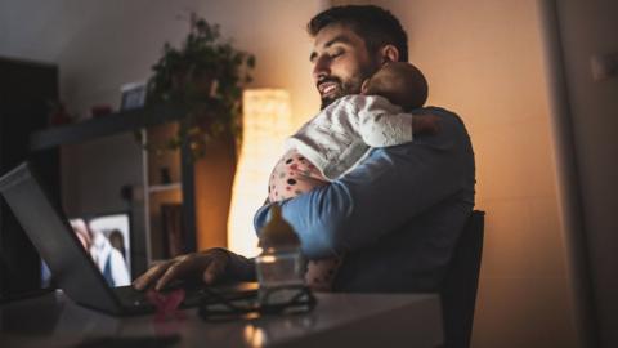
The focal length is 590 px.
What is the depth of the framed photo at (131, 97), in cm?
384.0
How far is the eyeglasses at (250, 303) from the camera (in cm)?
74.1
